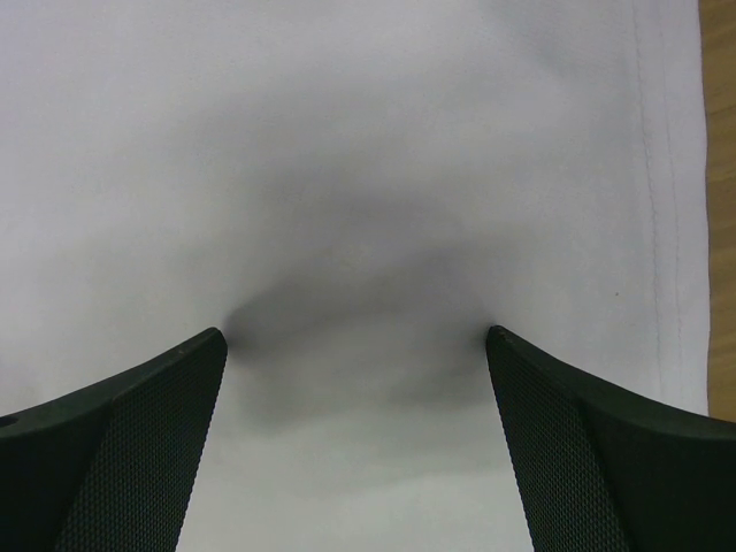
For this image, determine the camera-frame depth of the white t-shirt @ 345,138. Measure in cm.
roughly 13.3 cm
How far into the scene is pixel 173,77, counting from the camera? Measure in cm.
roughly 12.9 cm
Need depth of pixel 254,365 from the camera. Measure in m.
roughly 0.159 m
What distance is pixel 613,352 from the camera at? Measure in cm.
roughly 15.3 cm
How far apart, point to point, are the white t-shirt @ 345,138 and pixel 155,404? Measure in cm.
roughly 8.7 cm
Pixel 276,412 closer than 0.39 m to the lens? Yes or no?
yes
